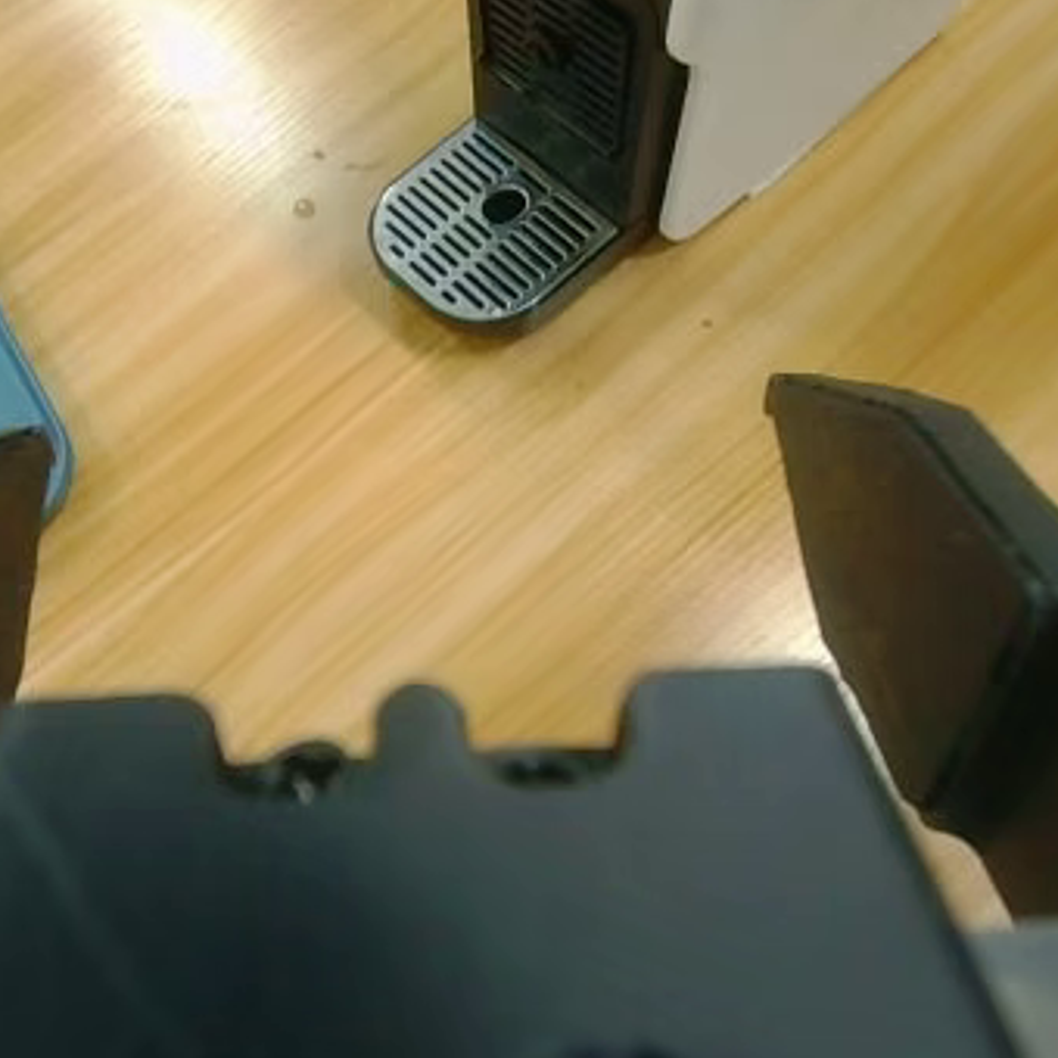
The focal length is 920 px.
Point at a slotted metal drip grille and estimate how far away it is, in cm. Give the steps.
Position in the image: (474, 266)
Endpoints: (421, 294), (540, 175)
Size in the image = √((540 - 421)² + (294 - 175)²) = 168 px
Actual size ≈ 7.0 cm
Depth = focal length × actual size / size in the image = 920 × 7.0 / 168 = 38.3 cm
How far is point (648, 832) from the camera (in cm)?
5.0
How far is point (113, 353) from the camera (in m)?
0.39
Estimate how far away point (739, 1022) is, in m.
0.04
